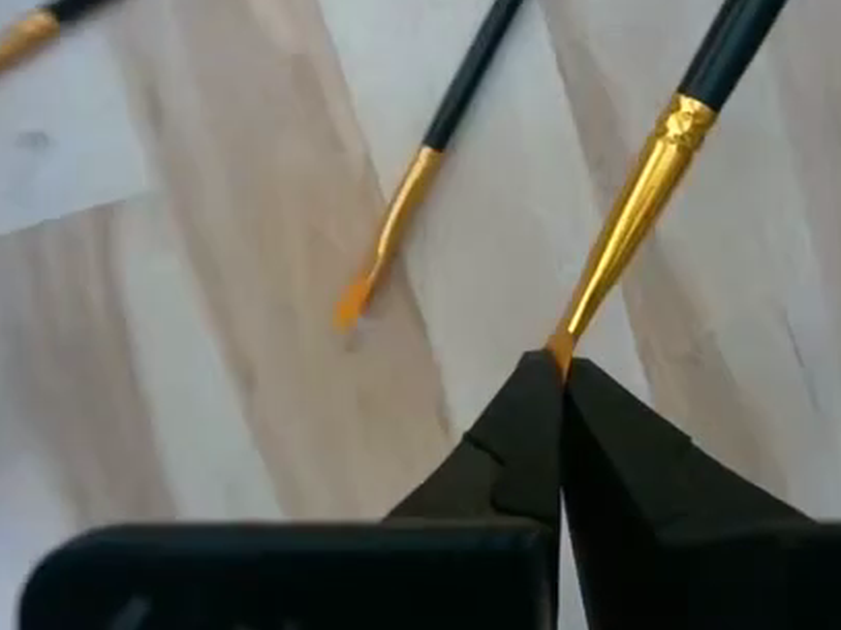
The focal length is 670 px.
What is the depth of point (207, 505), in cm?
14.7
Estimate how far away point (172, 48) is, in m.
0.133
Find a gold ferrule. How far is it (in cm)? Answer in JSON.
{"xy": [422, 168], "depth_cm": 14.0}
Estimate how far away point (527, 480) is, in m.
0.066
